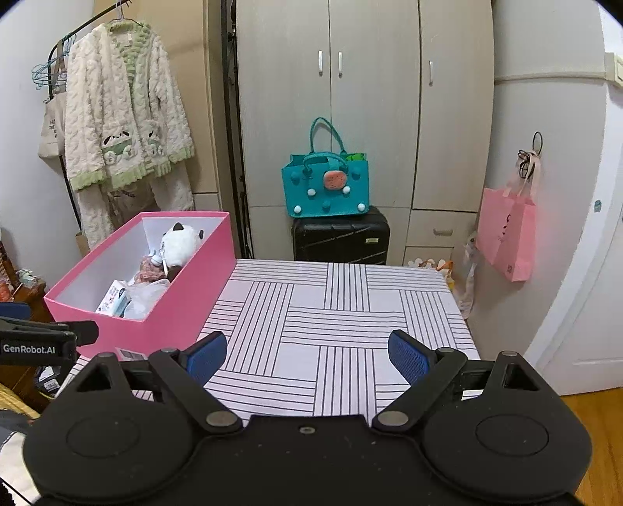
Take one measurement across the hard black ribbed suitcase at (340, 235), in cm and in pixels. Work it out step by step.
Actual size ≈ 35.1 cm
Edges: (292, 235), (389, 235)
Size in pixels = 389 - 292 = 97 px
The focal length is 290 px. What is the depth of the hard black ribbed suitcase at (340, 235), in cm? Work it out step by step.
Depth = focal length × actual size / size in pixels = 290 × 35.1 / 97 = 104.9 cm
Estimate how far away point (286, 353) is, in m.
0.37
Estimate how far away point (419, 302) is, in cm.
45.0
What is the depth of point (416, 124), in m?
0.98
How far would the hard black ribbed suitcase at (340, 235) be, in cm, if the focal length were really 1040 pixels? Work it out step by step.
Depth = focal length × actual size / size in pixels = 1040 × 35.1 / 97 = 376.3 cm
